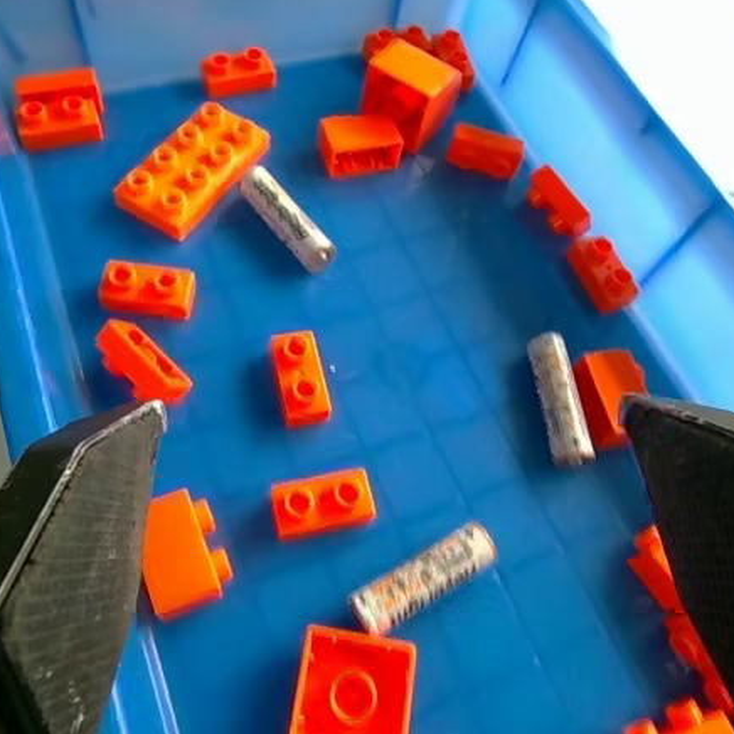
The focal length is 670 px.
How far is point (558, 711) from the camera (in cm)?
19.1
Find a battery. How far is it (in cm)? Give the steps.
Pixel: (403, 593)
Edges: (413, 560), (436, 598)
Apparent size = √((436 − 413)² + (598 − 560)²) = 44 px
Physical size ≈ 1.3 cm
Distance = focal length × physical size ÷ apparent size = 670 × 1.3 ÷ 44 = 19.8 cm
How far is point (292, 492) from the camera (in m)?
0.20
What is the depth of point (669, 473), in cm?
8.8
